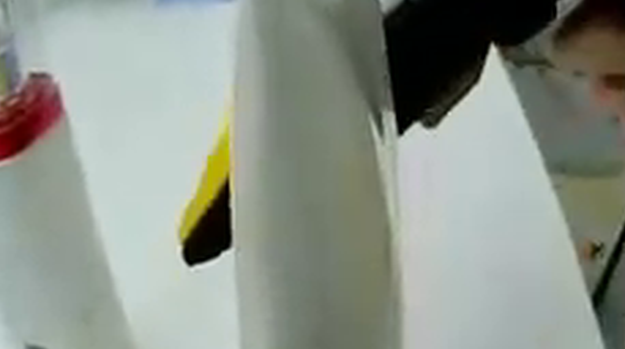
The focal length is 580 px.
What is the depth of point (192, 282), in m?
0.280
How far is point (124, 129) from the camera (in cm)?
41.7
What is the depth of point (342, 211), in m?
0.074
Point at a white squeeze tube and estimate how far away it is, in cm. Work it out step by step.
Position in the image: (315, 129)
Edges: (237, 236), (395, 231)
Span in pixels = sqrt((395 - 237)^2 + (236 - 231)^2) = 158 px
True span: about 2.1 cm
Distance = focal length * true span / span in pixels = 580 * 2.1 / 158 = 7.7 cm
